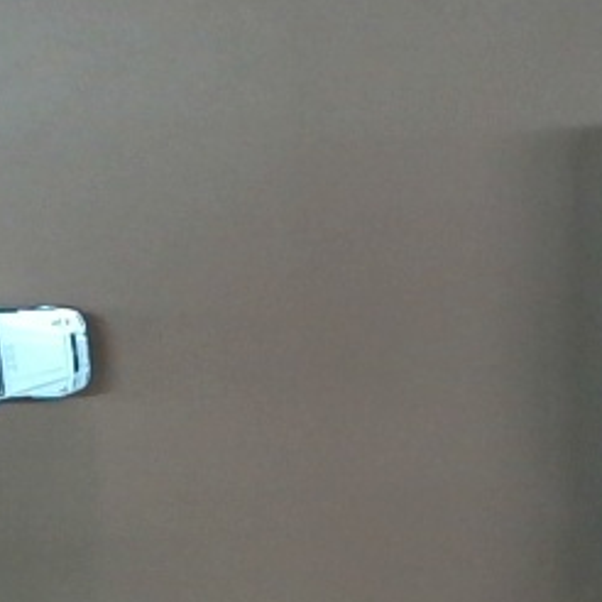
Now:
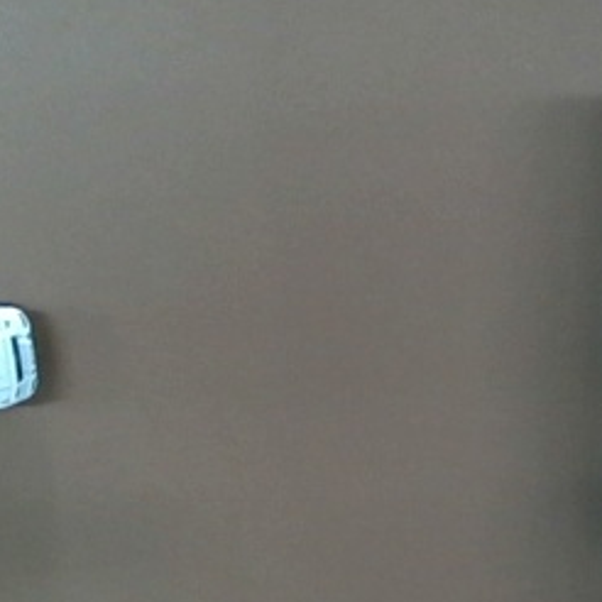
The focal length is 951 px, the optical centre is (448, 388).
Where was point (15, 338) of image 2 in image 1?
[74, 335]
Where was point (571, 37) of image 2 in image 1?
[553, 79]
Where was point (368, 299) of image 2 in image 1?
[379, 303]
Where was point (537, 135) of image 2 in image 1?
[524, 162]
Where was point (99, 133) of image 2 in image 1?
[149, 160]
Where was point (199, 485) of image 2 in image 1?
[229, 469]
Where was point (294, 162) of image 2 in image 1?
[316, 185]
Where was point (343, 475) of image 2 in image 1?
[356, 460]
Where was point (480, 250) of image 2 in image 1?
[476, 261]
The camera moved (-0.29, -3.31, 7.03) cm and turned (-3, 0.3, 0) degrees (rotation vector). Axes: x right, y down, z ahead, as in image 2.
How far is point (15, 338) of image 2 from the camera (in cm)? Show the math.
In image 1: (74, 335)
Lens distortion: small
With the camera's turn undone = (74, 335) rotated by (3, -0.3, 0) degrees = (67, 285)
Disparity in y = 285 - 338 = -53 px
Pixels from centre = 285 - 388 = -103 px
Depth = (focal length * move down - pixels from centre * move ahead) / disparity = (951 * (-3.31) - (-103) * 7.03) / (-53) = (-3147.81 - (-724.09)) / (-53) = -2423.72 / (-53) = 45.7 cm
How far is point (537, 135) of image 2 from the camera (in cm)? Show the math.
In image 1: (524, 162)
Lens distortion: small
With the camera's turn undone = (524, 162) rotated by (3, -0.3, 0) degrees = (520, 109)
Disparity in y = 109 - 135 = -26 px
Pixels from centre = 109 - 388 = -279 px
Depth = (focal length * move down - pixels from centre * move ahead) / disparity = (951 * (-3.31) - (-279) * 7.03) / (-26) = (-3147.81 - (-1961.37)) / (-26) = -1186.44 / (-26) = 45.6 cm
